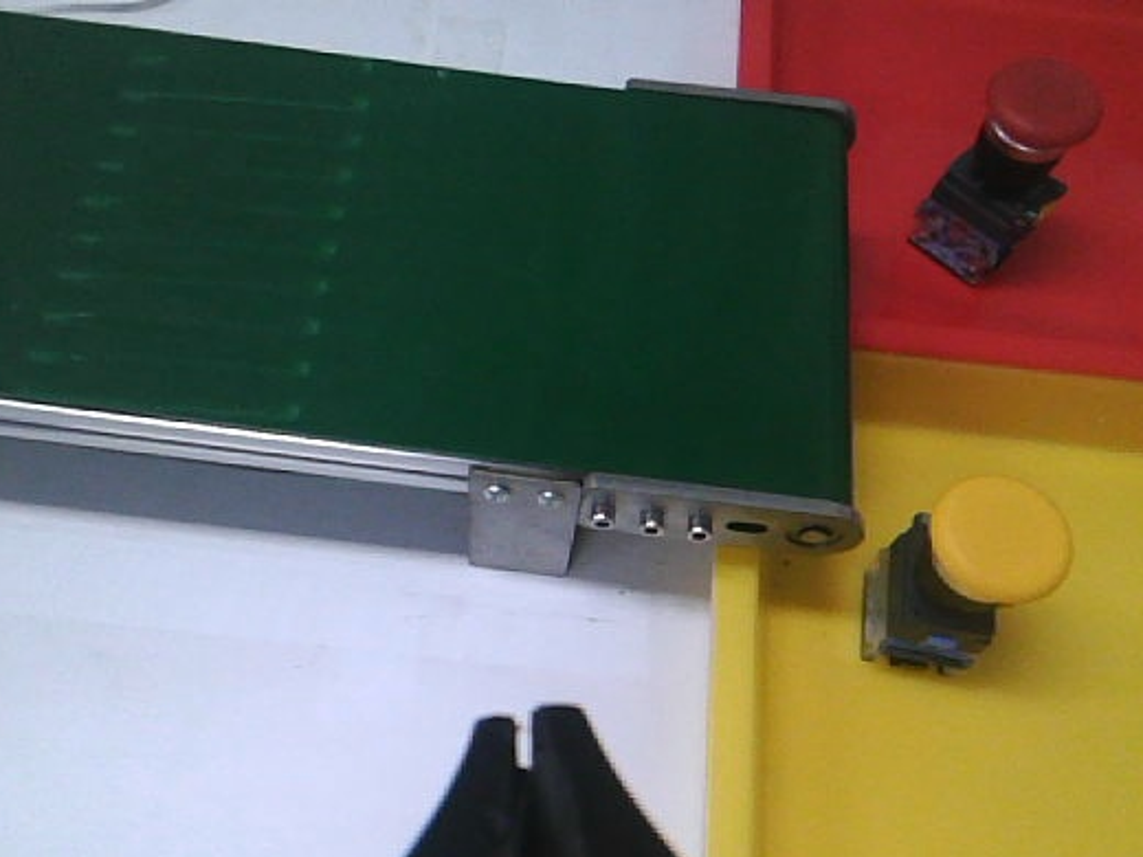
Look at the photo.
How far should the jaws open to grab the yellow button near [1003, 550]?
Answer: Approximately 3.7 cm
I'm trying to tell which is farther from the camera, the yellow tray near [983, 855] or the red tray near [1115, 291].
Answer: The red tray
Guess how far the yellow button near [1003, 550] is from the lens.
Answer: Approximately 29.5 cm
